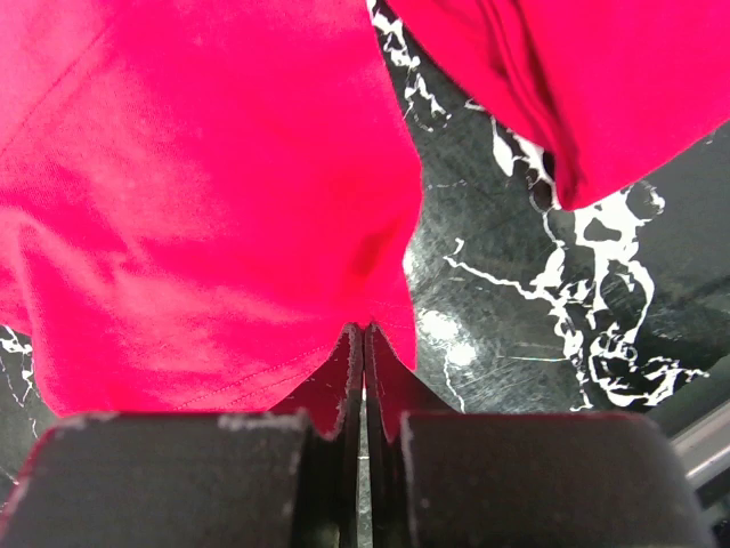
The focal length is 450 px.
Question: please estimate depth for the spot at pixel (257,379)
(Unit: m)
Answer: 0.179

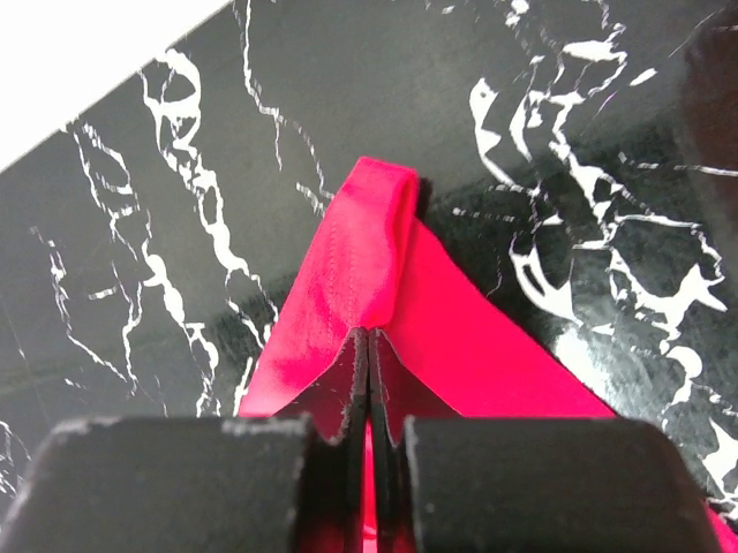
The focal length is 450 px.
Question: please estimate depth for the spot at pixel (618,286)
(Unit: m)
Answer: 0.134

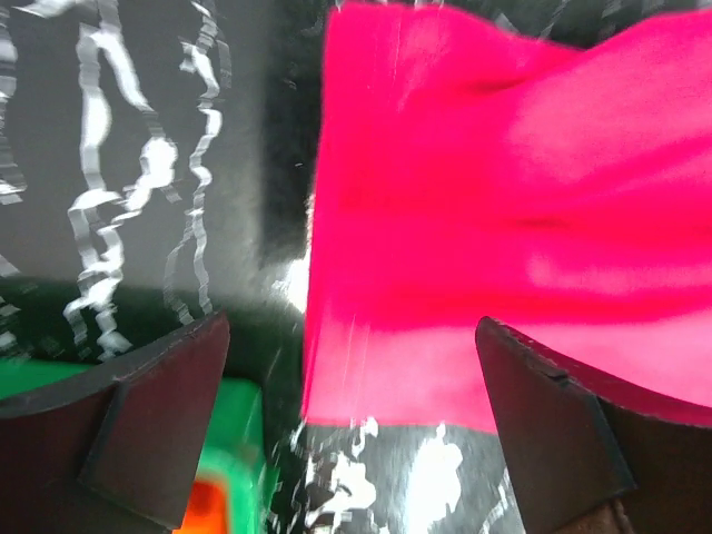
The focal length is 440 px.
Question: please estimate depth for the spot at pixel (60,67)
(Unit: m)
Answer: 0.164

